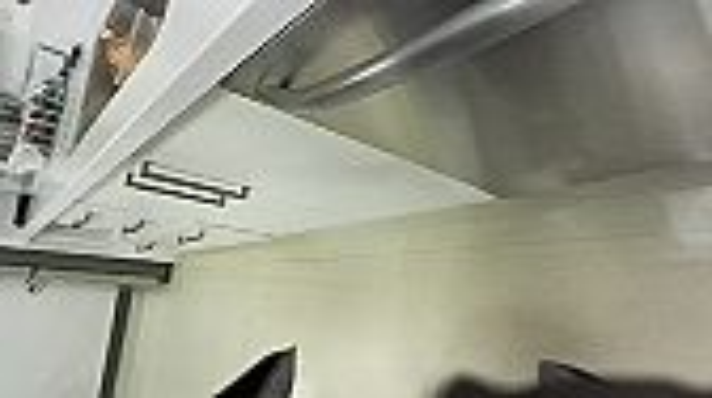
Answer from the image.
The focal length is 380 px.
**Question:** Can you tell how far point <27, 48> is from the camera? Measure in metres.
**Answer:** around 1.541 metres

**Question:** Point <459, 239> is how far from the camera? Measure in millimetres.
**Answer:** around 1098 millimetres

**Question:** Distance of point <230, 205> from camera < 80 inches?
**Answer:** yes

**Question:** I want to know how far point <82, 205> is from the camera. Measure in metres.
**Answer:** around 1.183 metres

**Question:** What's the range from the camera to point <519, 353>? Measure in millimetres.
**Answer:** around 926 millimetres

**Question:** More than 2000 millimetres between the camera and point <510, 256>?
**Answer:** no

